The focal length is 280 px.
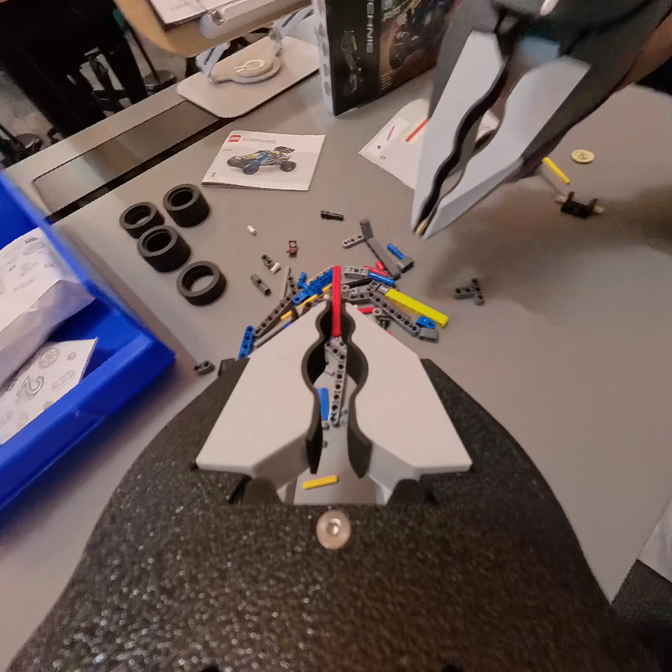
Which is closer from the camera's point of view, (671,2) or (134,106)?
(671,2)

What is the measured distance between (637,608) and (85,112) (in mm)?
2201

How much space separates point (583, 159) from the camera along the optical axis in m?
0.299

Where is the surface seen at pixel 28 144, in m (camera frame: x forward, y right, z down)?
(1.773, -1.936, -1.205)

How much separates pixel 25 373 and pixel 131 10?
35.3 centimetres

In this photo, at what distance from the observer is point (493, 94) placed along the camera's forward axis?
156mm

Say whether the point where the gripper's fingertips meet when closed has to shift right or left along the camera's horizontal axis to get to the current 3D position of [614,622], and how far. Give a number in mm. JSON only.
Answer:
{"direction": "right", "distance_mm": 43}

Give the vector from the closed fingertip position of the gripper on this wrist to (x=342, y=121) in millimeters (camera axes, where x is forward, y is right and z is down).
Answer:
(224, 9, -272)

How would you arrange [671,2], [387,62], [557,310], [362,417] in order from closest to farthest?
[362,417], [671,2], [557,310], [387,62]

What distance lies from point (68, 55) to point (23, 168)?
127.3 cm

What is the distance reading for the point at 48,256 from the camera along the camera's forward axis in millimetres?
256

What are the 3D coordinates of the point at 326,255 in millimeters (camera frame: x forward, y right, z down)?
(280, -9, -80)

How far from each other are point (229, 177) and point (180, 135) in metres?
0.143

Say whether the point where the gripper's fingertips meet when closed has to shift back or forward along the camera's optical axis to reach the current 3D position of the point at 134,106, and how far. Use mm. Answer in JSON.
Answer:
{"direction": "forward", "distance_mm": 295}

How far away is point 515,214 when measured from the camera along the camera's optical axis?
27.9 cm

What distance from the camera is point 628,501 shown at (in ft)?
0.564

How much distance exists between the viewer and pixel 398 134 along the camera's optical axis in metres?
0.331

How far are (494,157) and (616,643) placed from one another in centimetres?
19.0

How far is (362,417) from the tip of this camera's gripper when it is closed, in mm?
85

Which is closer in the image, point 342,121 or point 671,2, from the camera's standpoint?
point 671,2

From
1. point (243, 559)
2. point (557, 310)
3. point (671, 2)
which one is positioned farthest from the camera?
point (557, 310)

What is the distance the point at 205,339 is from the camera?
250 millimetres

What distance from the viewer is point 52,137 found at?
1.745 m

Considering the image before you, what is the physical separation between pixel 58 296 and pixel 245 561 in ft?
0.985

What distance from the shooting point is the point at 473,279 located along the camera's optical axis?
243mm

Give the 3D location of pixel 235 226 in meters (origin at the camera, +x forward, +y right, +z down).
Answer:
(0.309, -0.110, -0.120)
